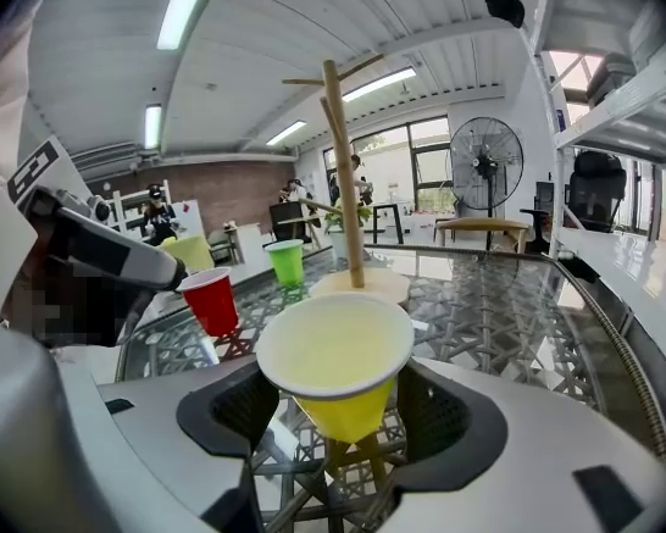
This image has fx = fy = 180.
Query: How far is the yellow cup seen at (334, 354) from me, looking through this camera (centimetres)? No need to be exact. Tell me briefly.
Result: The yellow cup seen at (334, 354) sits 7 cm from the camera.
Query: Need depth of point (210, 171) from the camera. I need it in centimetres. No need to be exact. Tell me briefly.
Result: Measured from the camera, point (210, 171) is 384 cm away.
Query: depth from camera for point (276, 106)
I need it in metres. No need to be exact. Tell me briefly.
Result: In this image, the depth of point (276, 106) is roughly 2.73 m.
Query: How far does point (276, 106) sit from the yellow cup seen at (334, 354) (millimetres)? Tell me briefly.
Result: The distance from the yellow cup seen at (334, 354) to point (276, 106) is 4153 mm.
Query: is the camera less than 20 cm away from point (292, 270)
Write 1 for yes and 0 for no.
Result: 0
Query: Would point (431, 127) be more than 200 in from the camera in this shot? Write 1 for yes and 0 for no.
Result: 0
